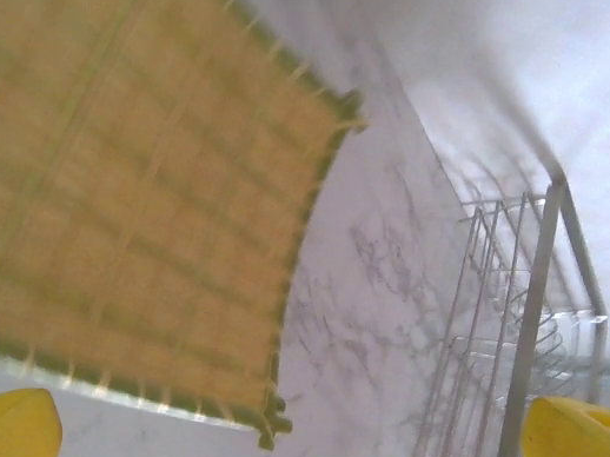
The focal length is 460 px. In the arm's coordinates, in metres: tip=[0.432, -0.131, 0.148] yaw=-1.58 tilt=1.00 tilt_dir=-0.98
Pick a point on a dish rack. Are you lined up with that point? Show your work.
Dish rack: pixel (528, 317)
Where the gripper would land, going straight down: (30, 344)
Offset right in the picture ≈ 0.357 m
Offset up in the picture ≈ -0.013 m, ignoring height (the point only appears above the landing spot because of the viewpoint)
Picture right, in the arm's axes = (cos(yaw), sin(yaw)) = (cos(-1.58), sin(-1.58)) = (-0.009, -1.000)
Picture up, in the arm's axes = (-sin(yaw), cos(yaw)) = (1.000, -0.009)
Move = offset right * picture right + offset up * picture up = 0.357 * (-0.009, -1.000) + (-0.013) * (1.000, -0.009) = (-0.016, -0.357) m
New position = tip + move = (0.432, -0.131) + (-0.016, -0.357) = (0.416, -0.488) m
Distance to move = sqrt((-0.016)^2 + (-0.357)^2) = 0.357 m
Lined up (within 0.02 m)? 0.357 >= 0.02, so no
